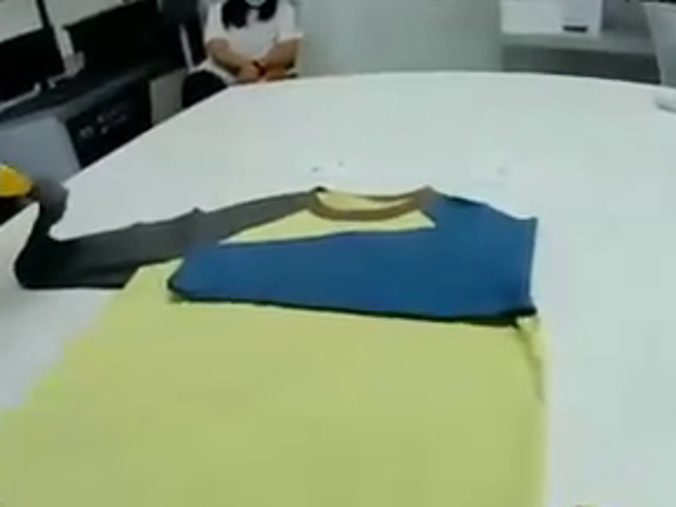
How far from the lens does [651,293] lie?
33.1cm

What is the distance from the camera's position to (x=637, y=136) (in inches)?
24.43

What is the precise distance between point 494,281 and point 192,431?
237mm

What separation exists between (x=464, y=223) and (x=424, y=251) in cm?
5.8

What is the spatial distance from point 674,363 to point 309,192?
0.40m

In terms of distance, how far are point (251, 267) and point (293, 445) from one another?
19.4cm

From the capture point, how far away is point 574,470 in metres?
0.22

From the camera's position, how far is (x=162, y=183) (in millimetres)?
664

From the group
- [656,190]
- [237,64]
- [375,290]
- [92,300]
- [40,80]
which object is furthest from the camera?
[40,80]

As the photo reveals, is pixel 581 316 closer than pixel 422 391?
No

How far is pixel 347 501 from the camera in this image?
226mm

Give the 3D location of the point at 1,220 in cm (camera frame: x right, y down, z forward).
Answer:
(-179.1, -20.4, 220.4)

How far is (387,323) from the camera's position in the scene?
1.123 ft

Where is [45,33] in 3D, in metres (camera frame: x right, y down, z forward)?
(-1.747, -1.409, 2.446)

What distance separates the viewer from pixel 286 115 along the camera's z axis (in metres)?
0.88

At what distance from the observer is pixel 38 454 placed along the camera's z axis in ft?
0.85

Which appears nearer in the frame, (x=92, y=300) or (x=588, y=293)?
(x=588, y=293)

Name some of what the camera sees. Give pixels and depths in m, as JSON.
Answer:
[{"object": "yellow shirt", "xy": [291, 445], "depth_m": 0.261}]
